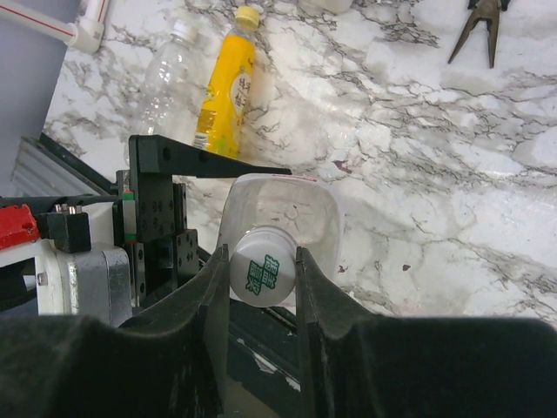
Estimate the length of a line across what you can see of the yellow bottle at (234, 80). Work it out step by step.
Physical span ≈ 5.1 cm
Endpoints: (211, 76), (251, 84)
Apparent span = √((251 - 211)² + (84 - 76)²) = 41 px
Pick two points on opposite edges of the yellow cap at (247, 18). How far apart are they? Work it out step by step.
Physical span ≈ 3.1 cm
Endpoints: (235, 18), (259, 18)
Apparent span = 259 - 235 = 24 px
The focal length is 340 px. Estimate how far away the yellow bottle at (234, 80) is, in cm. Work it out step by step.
Depth = focal length · physical span / apparent span = 340 · 5.1 / 41 = 42.3 cm
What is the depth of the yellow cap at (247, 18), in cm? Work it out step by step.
Depth = focal length · physical span / apparent span = 340 · 3.1 / 24 = 43.9 cm
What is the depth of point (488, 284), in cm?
38.5
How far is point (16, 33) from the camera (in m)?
0.547
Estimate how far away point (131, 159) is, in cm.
18.7
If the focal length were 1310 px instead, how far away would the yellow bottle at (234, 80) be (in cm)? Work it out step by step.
Depth = focal length · physical span / apparent span = 1310 · 5.1 / 41 = 163.0 cm
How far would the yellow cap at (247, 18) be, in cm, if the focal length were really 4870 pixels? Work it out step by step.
Depth = focal length · physical span / apparent span = 4870 · 3.1 / 24 = 629.0 cm
